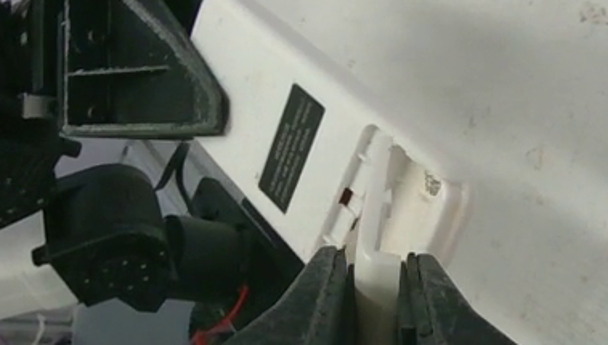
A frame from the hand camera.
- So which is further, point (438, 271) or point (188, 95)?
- point (188, 95)
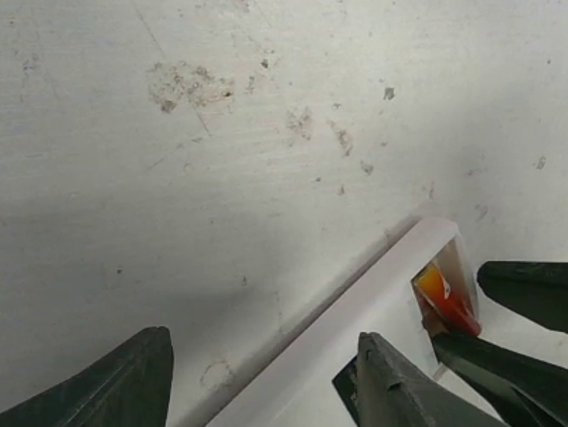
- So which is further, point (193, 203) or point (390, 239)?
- point (390, 239)
